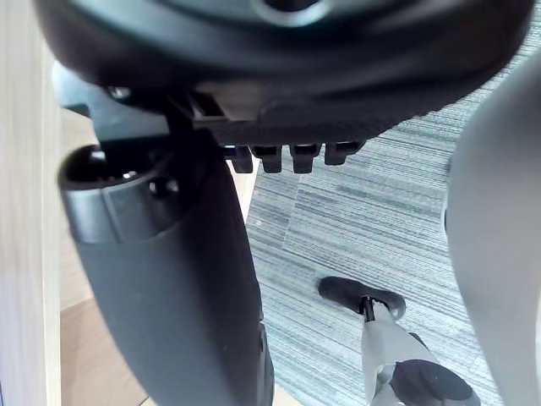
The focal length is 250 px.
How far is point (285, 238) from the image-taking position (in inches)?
25.78

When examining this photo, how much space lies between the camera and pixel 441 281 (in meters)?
0.533

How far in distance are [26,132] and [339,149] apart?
0.965 ft

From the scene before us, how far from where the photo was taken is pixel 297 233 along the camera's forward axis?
2.100 ft

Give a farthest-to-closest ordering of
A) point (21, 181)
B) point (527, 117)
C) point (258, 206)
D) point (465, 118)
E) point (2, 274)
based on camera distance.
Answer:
point (258, 206) > point (465, 118) > point (2, 274) > point (21, 181) > point (527, 117)

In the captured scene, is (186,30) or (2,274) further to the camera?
(2,274)

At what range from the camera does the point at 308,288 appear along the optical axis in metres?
0.649

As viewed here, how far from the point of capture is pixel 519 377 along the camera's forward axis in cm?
10.6

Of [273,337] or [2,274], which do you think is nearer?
[2,274]

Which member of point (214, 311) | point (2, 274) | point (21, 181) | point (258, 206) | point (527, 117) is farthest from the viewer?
point (258, 206)

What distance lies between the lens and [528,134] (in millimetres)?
98

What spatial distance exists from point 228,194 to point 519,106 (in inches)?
4.84

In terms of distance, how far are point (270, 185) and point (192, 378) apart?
59.5 centimetres

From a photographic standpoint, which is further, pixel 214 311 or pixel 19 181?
pixel 19 181

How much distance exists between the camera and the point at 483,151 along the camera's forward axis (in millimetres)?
117

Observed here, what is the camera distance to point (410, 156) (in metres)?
0.523

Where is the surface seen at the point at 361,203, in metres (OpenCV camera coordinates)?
(0.190, -0.007, 0.573)

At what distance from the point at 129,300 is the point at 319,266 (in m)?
0.607

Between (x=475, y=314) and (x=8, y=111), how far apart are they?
0.406 meters

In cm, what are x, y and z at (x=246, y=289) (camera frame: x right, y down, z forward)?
(-0.8, 2.4, 7.2)

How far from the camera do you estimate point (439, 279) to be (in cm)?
53.4

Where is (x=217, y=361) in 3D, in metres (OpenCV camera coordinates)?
(-0.014, 0.038, 0.063)

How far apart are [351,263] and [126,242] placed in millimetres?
601
